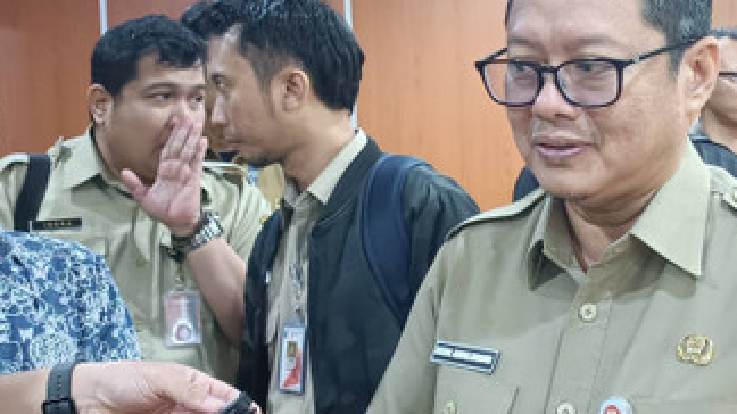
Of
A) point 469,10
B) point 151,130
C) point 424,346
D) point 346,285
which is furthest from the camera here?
point 469,10

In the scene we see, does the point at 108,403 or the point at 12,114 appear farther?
the point at 12,114

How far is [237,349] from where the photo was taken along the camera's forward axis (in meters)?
2.70

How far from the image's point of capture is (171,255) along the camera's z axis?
8.78 ft

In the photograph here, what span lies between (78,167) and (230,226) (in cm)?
45

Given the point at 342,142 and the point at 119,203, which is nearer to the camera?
the point at 342,142

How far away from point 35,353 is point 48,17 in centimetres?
425

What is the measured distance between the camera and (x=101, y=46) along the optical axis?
2846 millimetres

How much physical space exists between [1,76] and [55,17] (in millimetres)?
424

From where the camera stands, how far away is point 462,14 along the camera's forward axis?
5.45 m

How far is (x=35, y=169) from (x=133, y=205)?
0.29 metres

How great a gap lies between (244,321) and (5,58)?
354 centimetres

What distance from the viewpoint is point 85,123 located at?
5.46 metres

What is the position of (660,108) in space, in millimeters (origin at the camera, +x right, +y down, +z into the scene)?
(367, -124, 1243)

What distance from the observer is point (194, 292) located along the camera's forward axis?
2.61 meters

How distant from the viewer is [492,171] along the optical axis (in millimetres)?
5489

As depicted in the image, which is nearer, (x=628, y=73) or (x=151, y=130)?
(x=628, y=73)

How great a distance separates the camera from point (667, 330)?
121 centimetres

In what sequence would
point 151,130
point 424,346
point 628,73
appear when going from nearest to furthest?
point 628,73 < point 424,346 < point 151,130

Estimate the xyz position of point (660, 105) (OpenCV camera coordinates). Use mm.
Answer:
(366, -127, 1242)

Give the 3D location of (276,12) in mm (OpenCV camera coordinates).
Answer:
(-206, -438, 2266)

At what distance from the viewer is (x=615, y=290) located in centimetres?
127

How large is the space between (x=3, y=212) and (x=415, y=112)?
3008 mm
